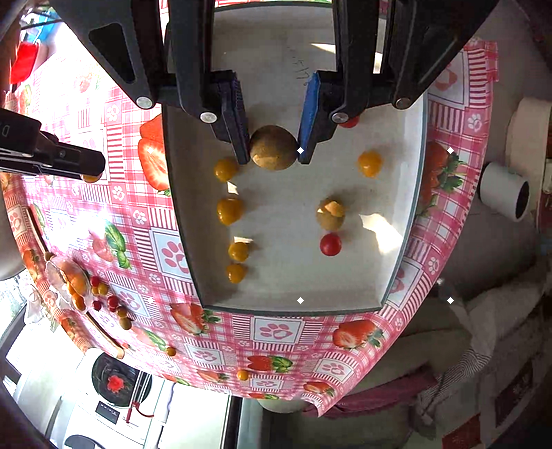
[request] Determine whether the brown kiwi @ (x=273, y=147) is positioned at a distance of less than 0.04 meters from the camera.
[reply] No
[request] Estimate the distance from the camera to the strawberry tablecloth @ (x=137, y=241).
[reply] 0.228 meters
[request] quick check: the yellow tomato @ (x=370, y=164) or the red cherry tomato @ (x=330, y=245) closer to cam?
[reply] The yellow tomato
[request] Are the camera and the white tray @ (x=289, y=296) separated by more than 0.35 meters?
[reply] No
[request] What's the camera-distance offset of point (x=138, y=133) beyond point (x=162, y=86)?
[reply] 0.112 meters
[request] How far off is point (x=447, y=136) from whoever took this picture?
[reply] 0.147 meters
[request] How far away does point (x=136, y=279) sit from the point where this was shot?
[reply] 0.256 meters
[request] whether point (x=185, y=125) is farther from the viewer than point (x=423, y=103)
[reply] Yes
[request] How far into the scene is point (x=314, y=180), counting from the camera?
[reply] 0.184 meters
